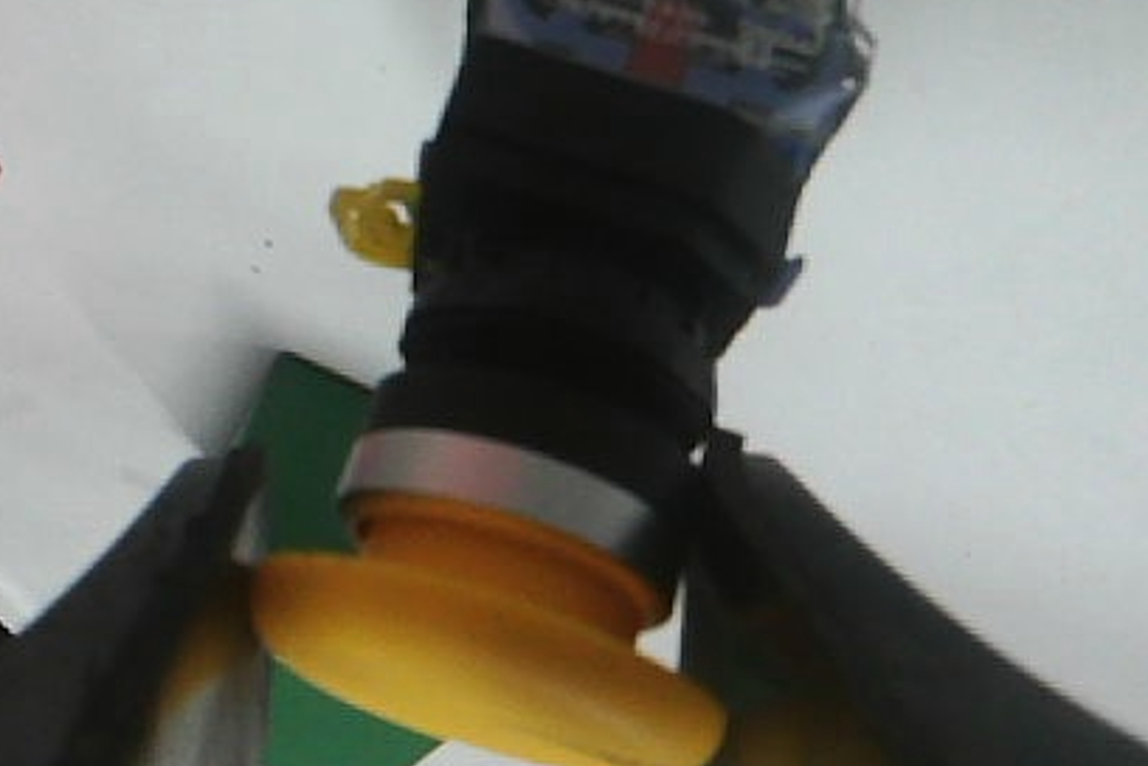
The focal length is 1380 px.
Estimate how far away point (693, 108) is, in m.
0.117
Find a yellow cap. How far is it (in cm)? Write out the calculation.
Position in the image: (479, 626)
Opposite edges: (261, 569), (694, 682)
Apparent span = √((694 − 261)² + (682 − 569)²) = 448 px
Physical span ≈ 3.3 cm
Depth = focal length × physical span / apparent span = 1380 × 3.3 / 448 = 10.2 cm
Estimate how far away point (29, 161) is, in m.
0.219
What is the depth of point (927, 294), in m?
0.184
